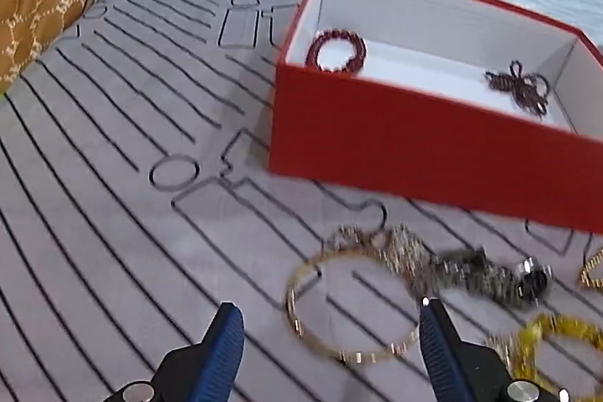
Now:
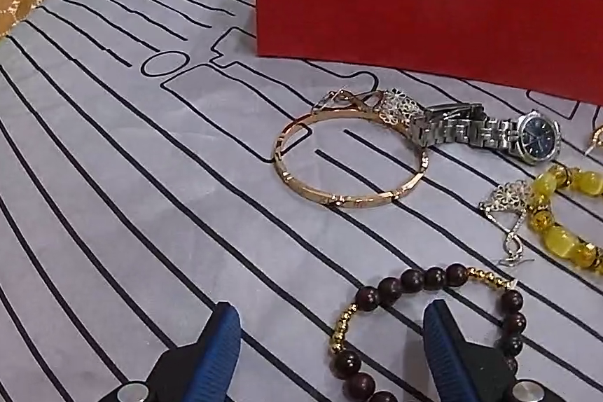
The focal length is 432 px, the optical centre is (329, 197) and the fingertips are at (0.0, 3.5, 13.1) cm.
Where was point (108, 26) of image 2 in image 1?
[113, 110]
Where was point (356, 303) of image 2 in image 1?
out of view
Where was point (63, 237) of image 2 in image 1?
[80, 364]
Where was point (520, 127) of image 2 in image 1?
[517, 278]
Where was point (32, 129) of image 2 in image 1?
[40, 236]
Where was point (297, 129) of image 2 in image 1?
[308, 271]
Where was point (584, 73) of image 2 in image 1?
[583, 209]
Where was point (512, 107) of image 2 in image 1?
[510, 244]
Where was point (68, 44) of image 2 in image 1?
[71, 126]
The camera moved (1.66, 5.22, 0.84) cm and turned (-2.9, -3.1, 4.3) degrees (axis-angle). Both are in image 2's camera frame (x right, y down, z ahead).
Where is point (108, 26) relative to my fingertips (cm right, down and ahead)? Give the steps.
Same point in image 1: (113, 110)
Lens distortion: too large to triangulate
Estimated depth ≈ 23.4 cm
Right of the camera ≈ -14.0 cm
Down from the camera ≈ -10.9 cm
Offset = (right, down, depth) - fingertips = (-14.0, -10.9, 23.4) - (0.0, 3.5, 13.1) = (-14.0, -14.4, 10.3) cm
Between the fingers? no
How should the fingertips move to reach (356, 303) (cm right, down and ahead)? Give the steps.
Same point in image 1: out of view, so can't triangulate
Estimated depth ≈ 13.1 cm
Right of the camera = (x - centre x) · depth / focal length = (356 - 329) · 13.1 / 432 = 0.8 cm
Down from the camera = (y - centre y) · depth / focal length = (303 - 197) · 13.1 / 432 = 3.2 cm
Offset = (right, down, depth) - fingertips = (0.8, 3.2, 13.1) - (0.0, 3.5, 13.1) = (0.8, -0.3, 0.0) cm
Between the fingers? yes
